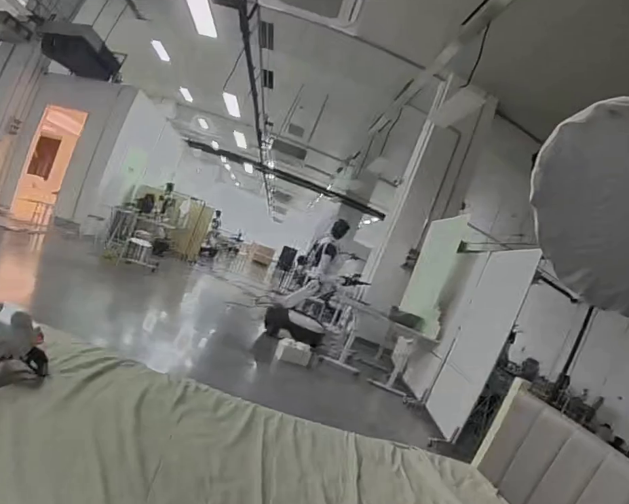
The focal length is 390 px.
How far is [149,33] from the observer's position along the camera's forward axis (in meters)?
6.534

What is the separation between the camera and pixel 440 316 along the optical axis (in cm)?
421.1

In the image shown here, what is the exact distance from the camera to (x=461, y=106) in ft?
14.324

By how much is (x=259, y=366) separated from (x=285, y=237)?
484.1 cm

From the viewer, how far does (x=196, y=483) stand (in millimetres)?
609

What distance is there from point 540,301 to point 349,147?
6371 mm

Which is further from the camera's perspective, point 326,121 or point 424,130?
point 326,121

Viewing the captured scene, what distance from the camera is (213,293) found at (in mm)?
5665

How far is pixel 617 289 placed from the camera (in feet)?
3.839

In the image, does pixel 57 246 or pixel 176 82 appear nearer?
pixel 57 246

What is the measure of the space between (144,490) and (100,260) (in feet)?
17.639

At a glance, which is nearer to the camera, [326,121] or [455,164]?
[455,164]

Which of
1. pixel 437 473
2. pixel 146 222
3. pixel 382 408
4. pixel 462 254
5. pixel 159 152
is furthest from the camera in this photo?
pixel 159 152

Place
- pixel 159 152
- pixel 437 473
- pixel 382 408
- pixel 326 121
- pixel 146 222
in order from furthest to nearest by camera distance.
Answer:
pixel 326 121 > pixel 159 152 > pixel 146 222 > pixel 382 408 > pixel 437 473

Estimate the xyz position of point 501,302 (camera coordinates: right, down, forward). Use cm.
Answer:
(159.0, 36.0, 302.0)

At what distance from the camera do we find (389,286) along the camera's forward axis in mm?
6144

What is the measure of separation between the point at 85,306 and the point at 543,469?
11.345ft

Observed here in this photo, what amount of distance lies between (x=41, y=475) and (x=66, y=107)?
7882 millimetres

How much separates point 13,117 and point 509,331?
8380 mm

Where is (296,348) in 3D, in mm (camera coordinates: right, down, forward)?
(-174, 910, 3580)

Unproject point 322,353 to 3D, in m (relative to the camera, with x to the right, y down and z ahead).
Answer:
(0.098, 1.163, 4.324)

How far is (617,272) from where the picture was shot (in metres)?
1.150

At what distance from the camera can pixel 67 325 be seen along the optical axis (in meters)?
2.450
